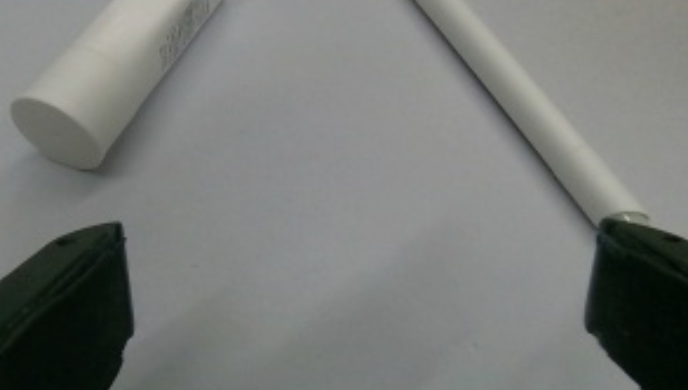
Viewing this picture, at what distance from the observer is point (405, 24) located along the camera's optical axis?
0.20 m

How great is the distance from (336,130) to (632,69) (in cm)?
12.2

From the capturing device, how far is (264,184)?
0.474 ft

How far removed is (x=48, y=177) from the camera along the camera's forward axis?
134 mm

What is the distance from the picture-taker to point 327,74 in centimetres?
17.4

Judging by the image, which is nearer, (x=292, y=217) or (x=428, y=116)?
(x=292, y=217)

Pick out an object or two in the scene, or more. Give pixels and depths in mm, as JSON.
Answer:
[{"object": "short white tube", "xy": [125, 52], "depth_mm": 135}, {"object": "long white stick", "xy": [506, 83], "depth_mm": 171}]

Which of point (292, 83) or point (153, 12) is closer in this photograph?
point (153, 12)

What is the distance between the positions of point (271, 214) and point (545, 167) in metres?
0.09

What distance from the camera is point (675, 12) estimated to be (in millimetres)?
229

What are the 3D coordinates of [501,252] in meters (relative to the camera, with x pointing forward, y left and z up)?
(0.145, -0.043, -0.016)

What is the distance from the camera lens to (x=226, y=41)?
0.17m

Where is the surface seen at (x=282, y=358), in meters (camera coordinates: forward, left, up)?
(0.118, 0.015, -0.038)

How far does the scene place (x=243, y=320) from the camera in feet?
0.40

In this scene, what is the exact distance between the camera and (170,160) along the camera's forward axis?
14.4 centimetres

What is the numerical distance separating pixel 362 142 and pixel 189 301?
0.234 feet

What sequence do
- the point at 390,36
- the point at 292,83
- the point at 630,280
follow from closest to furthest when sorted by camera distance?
1. the point at 630,280
2. the point at 292,83
3. the point at 390,36

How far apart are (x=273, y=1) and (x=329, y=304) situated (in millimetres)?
121
